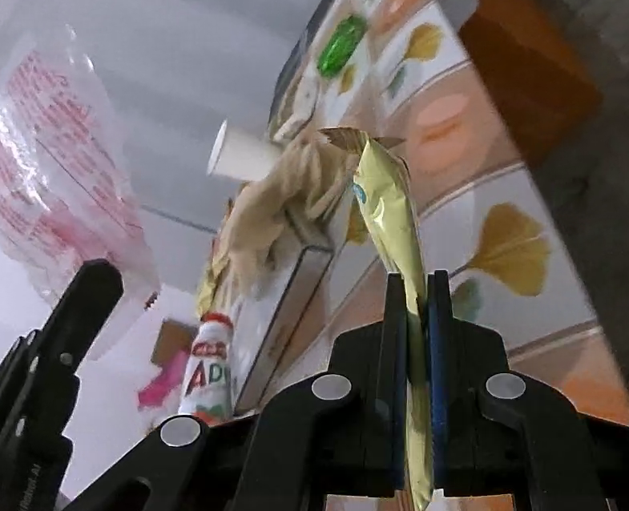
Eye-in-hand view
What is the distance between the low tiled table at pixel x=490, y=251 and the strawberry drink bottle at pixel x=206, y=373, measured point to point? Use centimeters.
37.9 centimeters

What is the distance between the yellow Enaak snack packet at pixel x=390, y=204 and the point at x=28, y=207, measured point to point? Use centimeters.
15.3 centimeters

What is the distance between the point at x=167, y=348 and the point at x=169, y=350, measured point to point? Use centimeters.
1.2 centimeters

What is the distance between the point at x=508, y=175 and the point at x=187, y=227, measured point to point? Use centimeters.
177.5 centimeters

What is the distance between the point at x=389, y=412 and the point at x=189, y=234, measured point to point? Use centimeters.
186.9 centimeters

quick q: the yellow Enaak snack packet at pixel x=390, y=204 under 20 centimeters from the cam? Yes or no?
yes

